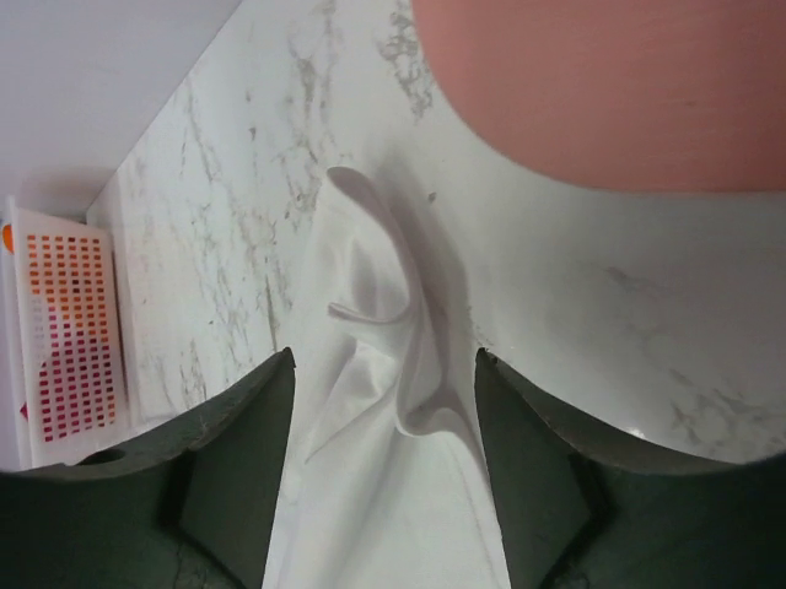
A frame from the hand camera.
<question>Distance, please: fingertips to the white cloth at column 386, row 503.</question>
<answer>11.6 centimeters</answer>
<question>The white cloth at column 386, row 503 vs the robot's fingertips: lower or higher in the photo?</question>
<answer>lower</answer>
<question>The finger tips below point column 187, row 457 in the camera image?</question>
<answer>no</answer>
